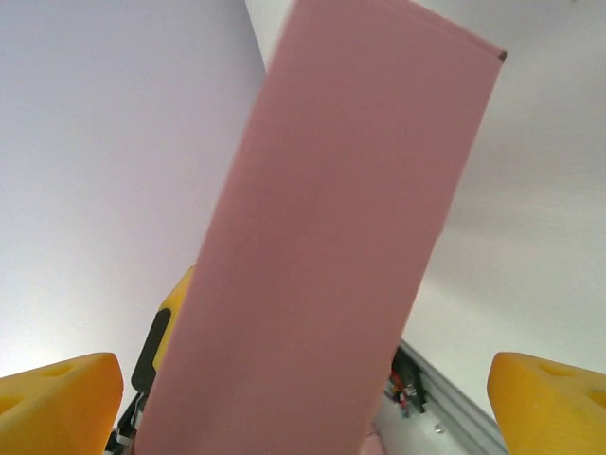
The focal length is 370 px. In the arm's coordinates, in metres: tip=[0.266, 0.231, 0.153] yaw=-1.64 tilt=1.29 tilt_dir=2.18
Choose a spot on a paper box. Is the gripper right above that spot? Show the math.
Paper box: pixel (331, 237)
Where the gripper would land: right of the image
Offset right in the image ≈ -0.019 m
Offset up in the image ≈ 0.030 m
Image right, in the arm's axes = (cos(yaw), sin(yaw)) = (cos(-1.64), sin(-1.64)) = (-0.069, -0.998)
Image up, in the arm's axes = (-sin(yaw), cos(yaw)) = (0.998, -0.069)
Move = offset right · image right + offset up · image up = -0.019 · (-0.069, -0.998) + 0.030 · (0.998, -0.069) = (0.031, 0.017) m
Target = tip + move = (0.266, 0.231) + (0.031, 0.017) = (0.297, 0.248) m
Length of the move = √(0.031² + 0.017²) = 0.035 m
Lined up (within 0.02 m)? 0.035 ≥ 0.02, so no
